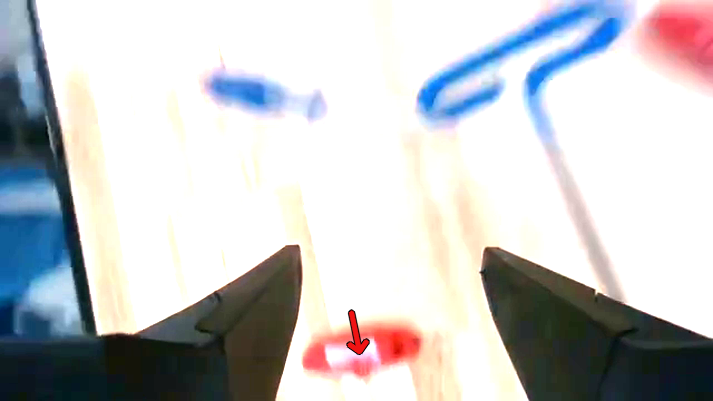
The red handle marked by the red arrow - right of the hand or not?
nope
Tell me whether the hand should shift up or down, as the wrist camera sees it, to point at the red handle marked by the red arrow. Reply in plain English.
Down, in the image.
